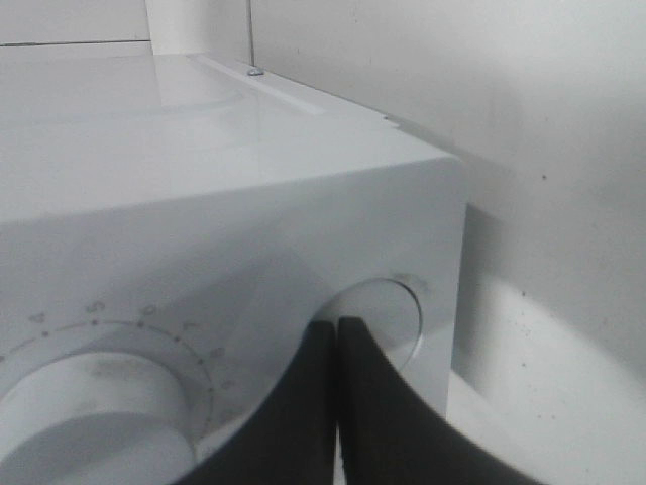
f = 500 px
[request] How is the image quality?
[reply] Slightly blurry, with muted colours
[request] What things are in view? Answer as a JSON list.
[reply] ["white appliance with rounded edges", "round dial with numbers around it", "round button", "dark gripper tip", "pale speckled surface"]
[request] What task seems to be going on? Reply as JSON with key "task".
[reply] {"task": "pressing the round button on a white appliance"}
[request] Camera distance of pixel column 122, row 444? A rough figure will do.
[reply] Around 0.09 m.
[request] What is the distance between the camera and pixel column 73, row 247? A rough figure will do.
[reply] Around 0.09 m.
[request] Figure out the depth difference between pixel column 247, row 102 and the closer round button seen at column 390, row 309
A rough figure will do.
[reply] Around 0.06 m.
